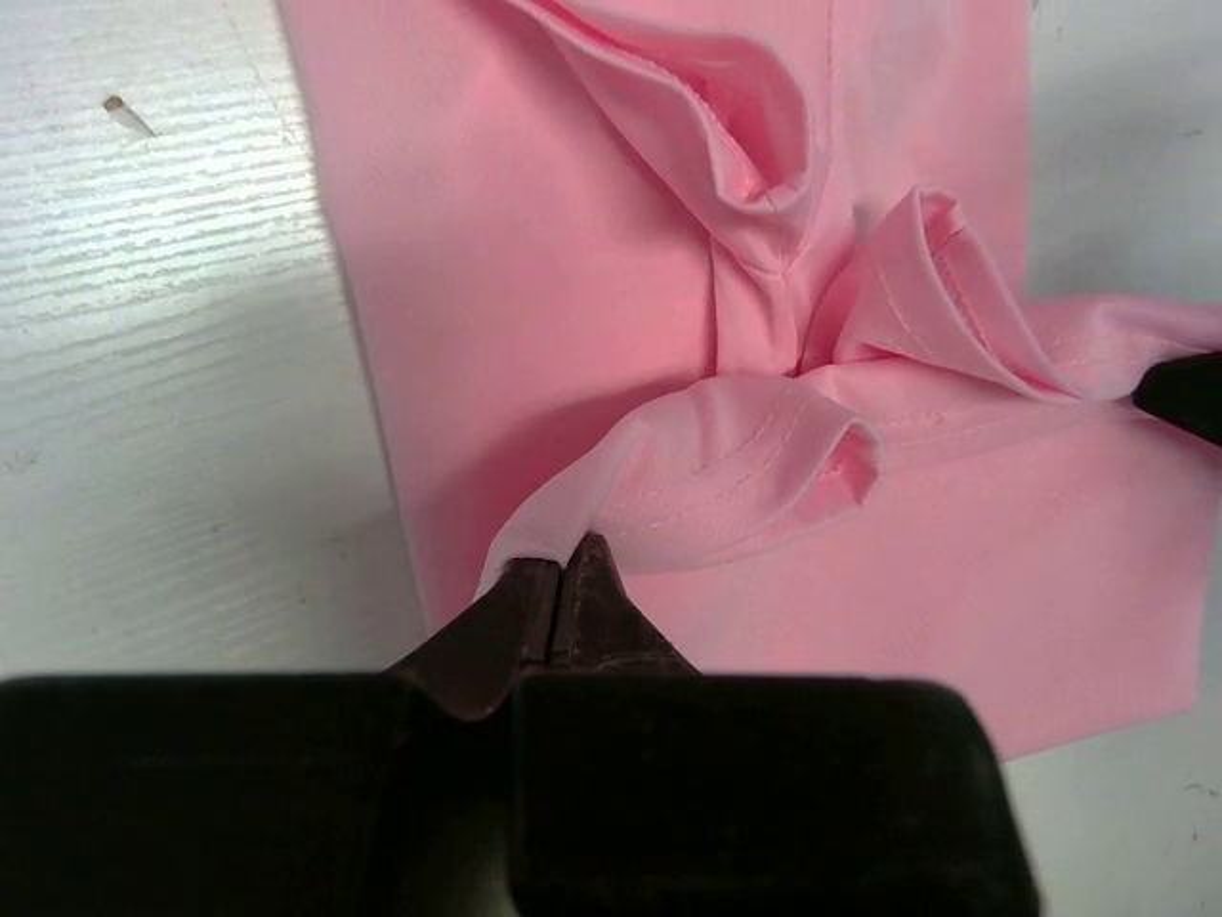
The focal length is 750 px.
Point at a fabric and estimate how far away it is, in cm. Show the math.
Position in the image: (684, 306)
Endpoints: (373, 377), (1138, 377)
Size in the image = 1138 − 373 = 765 px
True size ≈ 19.6 cm
Depth = focal length × true size ÷ size in the image = 750 × 19.6 ÷ 765 = 19.2 cm
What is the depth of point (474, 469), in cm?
19.9
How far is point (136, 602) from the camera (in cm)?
17.4
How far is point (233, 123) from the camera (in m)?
0.16
